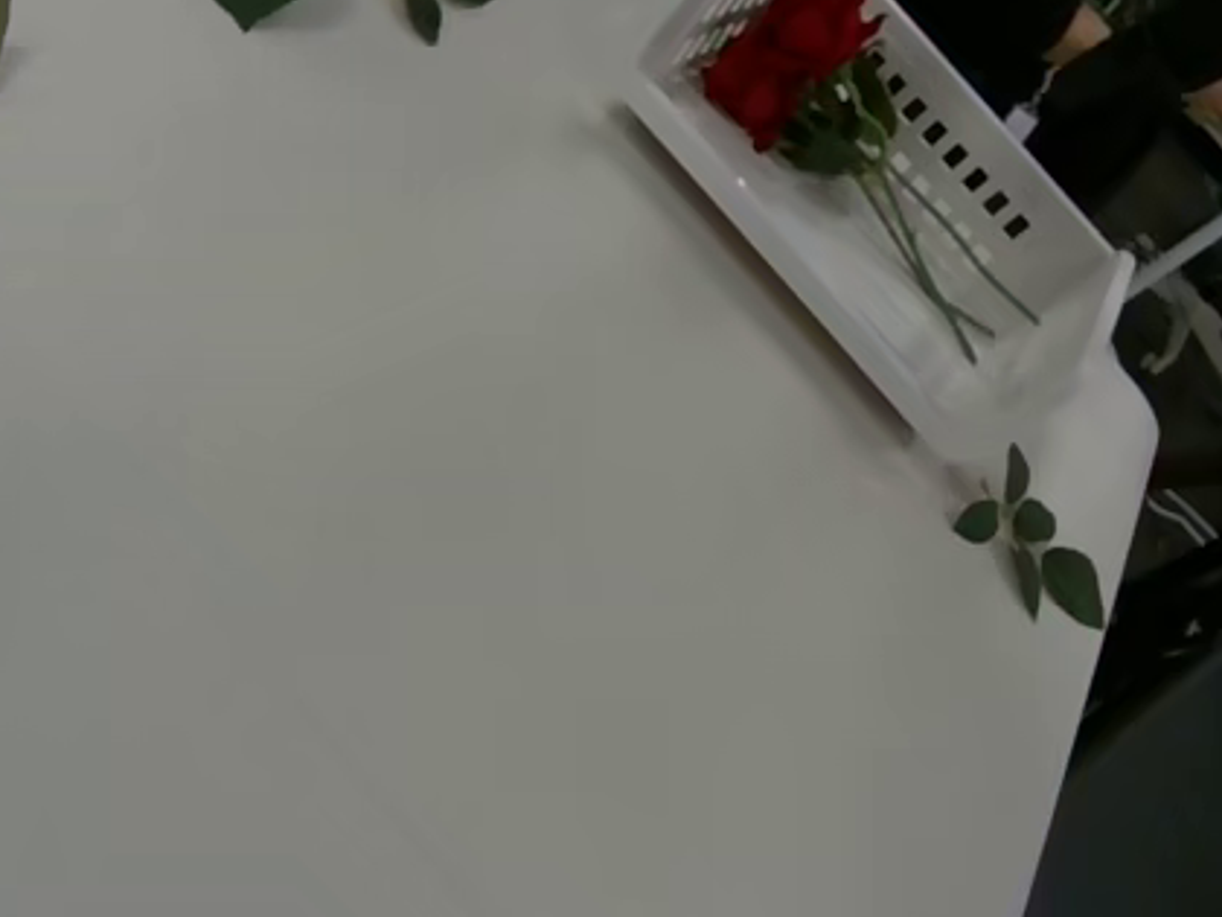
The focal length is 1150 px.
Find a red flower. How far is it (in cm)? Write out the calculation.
Position in the image: (760, 80)
Edge pixels: (761, 18), (822, 76)
Span in the image = sqrt((822 - 761)^2 + (76 - 18)^2) = 84 px
Physical span ≈ 5.9 cm
Distance from the camera = focal length * physical span / span in the image = 1150 * 5.9 / 84 = 80.8 cm
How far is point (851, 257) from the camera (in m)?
0.846
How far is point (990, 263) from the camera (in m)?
0.934
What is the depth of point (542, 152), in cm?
69.1
